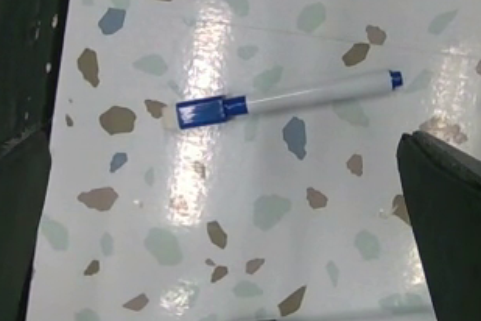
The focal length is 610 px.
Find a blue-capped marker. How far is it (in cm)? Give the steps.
Location: (204, 111)
Edges: (163, 118), (401, 79)
Apparent size = sqrt((401 - 163)**2 + (118 - 79)**2) = 241 px
Actual size ~ 11.4 cm
Depth = focal length * actual size / apparent size = 610 * 11.4 / 241 = 28.9 cm
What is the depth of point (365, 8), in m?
0.28
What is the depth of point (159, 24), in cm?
30.3
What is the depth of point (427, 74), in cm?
27.9
